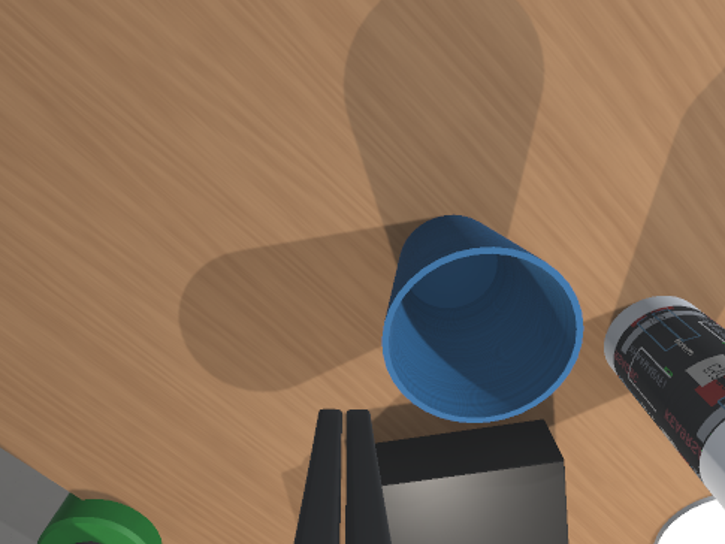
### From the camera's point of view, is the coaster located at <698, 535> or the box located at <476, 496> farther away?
the coaster

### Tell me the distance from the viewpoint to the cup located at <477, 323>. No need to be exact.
31 cm

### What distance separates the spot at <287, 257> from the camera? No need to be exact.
33 cm

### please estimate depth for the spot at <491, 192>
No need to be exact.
31 cm

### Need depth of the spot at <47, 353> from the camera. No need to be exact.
35 cm

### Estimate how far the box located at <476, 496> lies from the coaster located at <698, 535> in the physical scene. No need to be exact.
20 cm

